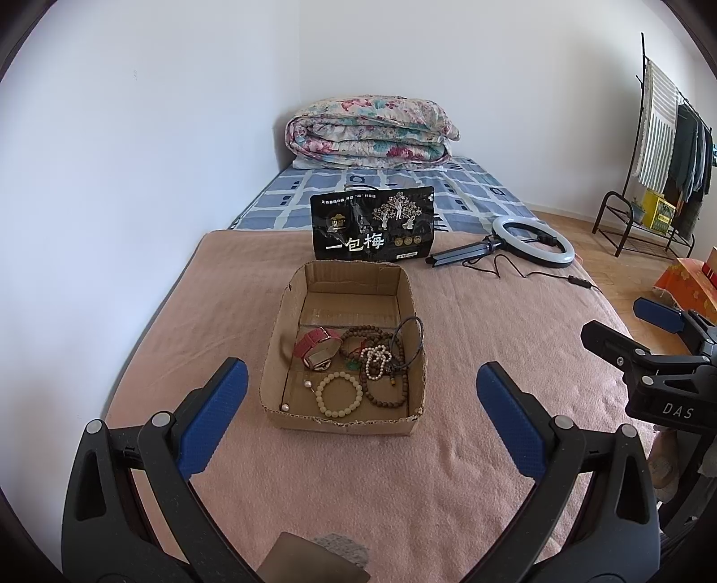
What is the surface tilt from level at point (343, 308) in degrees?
4
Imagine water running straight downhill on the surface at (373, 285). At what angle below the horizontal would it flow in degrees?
82
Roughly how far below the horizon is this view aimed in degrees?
41
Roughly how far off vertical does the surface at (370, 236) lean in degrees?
15
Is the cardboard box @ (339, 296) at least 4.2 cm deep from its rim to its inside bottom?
Yep
